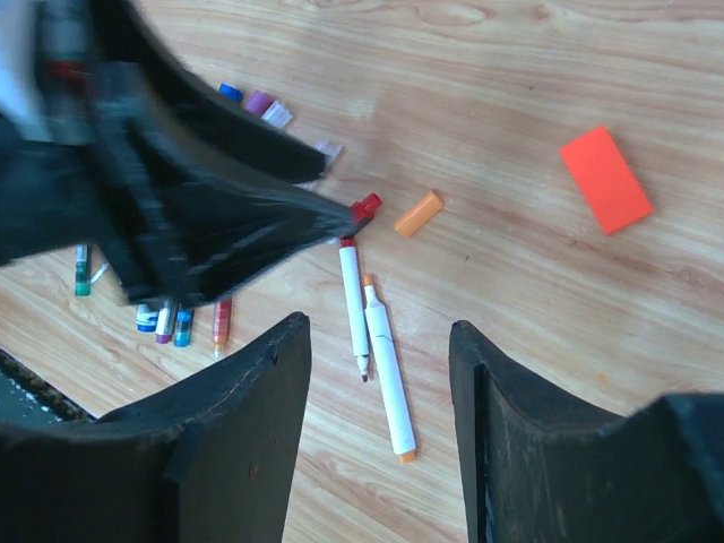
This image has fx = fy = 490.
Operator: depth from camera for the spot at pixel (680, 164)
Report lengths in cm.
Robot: 22.6
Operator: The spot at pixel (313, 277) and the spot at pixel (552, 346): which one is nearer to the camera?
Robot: spot at pixel (552, 346)
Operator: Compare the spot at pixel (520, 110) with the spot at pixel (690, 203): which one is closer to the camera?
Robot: spot at pixel (690, 203)
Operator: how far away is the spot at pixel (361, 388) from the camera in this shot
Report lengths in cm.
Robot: 30.4
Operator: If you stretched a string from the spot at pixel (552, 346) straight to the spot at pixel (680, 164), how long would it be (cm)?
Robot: 11.1
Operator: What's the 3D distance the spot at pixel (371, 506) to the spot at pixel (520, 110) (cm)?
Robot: 25.1
